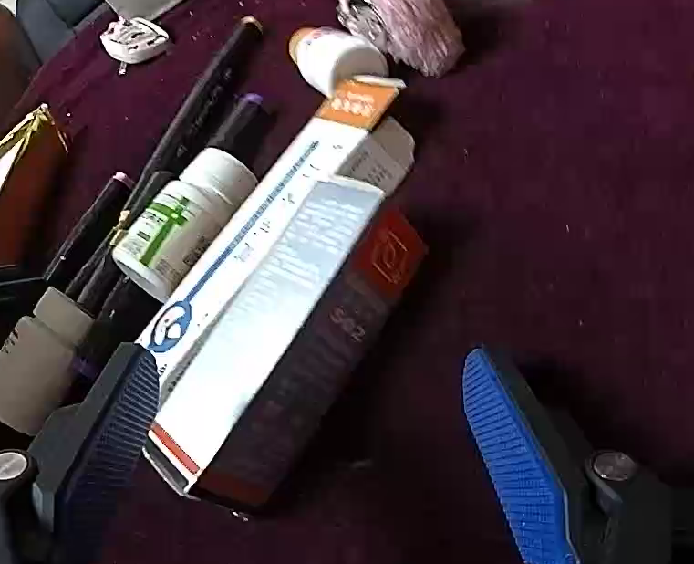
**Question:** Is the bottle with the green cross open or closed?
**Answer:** It is closed, with its white cap on.

**Question:** How much further away from here is the spot at pixel x=44, y=386 than the spot at pixel x=430, y=174 (cm)?
**Answer:** Estimated 2.9 cm.

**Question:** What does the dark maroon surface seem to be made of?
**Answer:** It seems to be made of soft fabric.

**Question:** What's the distance from my viewpoint to the spot at pixel x=167, y=316 (cm)?
**Answer:** 17.1 cm.

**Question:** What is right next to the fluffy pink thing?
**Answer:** A white and orange bottle

**Question:** What distance separates the spot at pixel x=515, y=502 from the camera (cm)?
**Answer:** Maybe 8.0 cm.

**Question:** Give me the depth of the grey carton at pixel x=299, y=315. Measure in cm.
**Answer:** Close to 14.0 cm.

